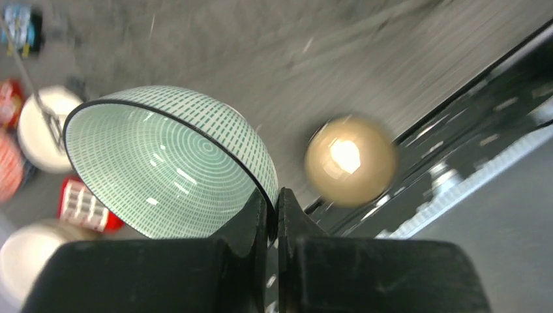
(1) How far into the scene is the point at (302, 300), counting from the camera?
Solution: about 3.0 centimeters
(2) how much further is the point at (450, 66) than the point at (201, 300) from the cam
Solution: about 38.7 centimeters
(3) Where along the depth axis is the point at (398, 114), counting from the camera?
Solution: about 42.9 centimeters
